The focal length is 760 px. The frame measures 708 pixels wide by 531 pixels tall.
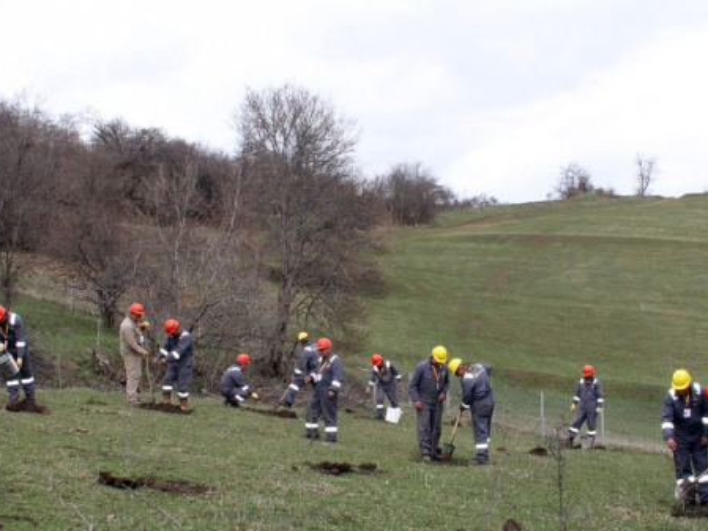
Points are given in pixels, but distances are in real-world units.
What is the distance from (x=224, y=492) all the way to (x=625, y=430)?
82.9 feet

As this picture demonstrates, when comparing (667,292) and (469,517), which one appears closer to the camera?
(469,517)

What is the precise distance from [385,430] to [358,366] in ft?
59.4

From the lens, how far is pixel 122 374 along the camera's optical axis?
2815 centimetres

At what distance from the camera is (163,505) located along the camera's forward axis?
8.97m

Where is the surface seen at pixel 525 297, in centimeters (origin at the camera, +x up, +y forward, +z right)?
(-285, 6793, 1556)

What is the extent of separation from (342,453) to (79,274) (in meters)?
24.5

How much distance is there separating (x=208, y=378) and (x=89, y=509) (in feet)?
71.5

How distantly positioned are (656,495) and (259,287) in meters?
23.6

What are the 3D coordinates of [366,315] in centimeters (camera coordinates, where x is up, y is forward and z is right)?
(-250, 3740, 63)

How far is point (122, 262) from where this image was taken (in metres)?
34.1

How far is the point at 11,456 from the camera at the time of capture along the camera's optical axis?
1050 centimetres

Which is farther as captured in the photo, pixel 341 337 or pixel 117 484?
pixel 341 337

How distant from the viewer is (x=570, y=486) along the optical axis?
13.9 metres

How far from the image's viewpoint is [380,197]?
4435 centimetres

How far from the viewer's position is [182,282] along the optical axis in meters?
29.6

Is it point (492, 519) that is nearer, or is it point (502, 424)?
point (492, 519)

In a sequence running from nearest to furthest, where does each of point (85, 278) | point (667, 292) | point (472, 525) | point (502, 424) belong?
point (472, 525) < point (502, 424) < point (85, 278) < point (667, 292)

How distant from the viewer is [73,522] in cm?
772

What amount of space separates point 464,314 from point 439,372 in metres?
47.5

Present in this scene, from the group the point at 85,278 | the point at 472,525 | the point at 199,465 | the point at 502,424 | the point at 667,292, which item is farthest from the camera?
the point at 667,292

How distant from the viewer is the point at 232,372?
21442mm

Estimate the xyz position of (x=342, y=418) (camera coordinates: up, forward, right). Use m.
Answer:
(-4.84, 23.93, -0.34)
